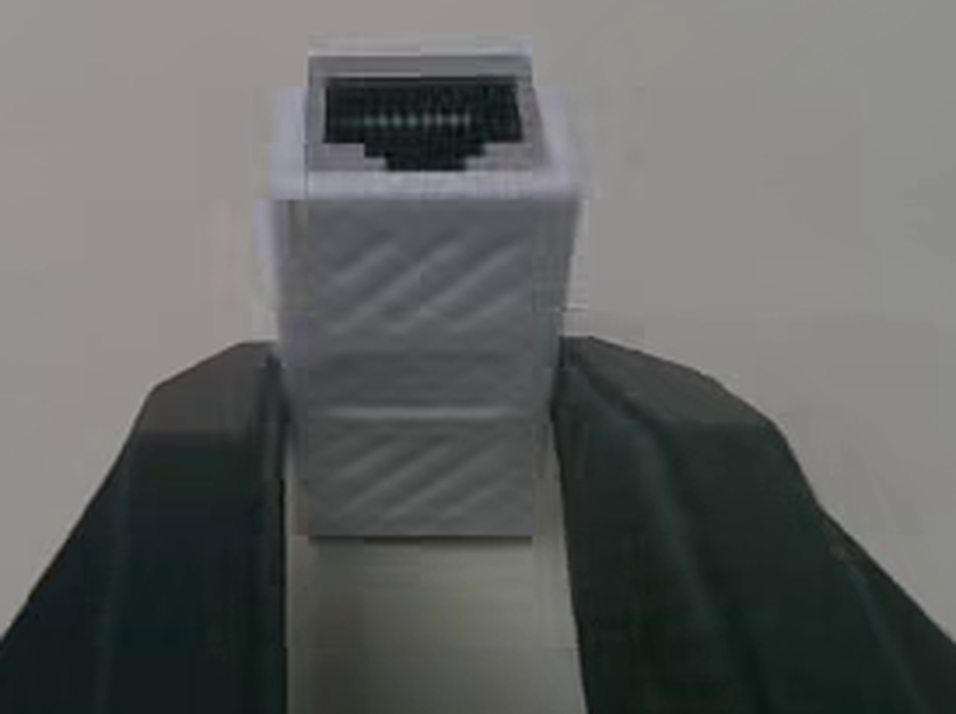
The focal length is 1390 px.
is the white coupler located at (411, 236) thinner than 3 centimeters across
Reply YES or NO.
YES
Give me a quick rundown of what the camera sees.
Two dark gripper fingers are on either side of a white plastic network connector with diagonal ridges on its face. Its dark socket opening is at the top, with a row of metal contacts inside. The background is a plain greyish surface with nothing else on it.
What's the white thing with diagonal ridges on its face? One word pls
Connector
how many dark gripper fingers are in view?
There are two dark gripper fingers in view.
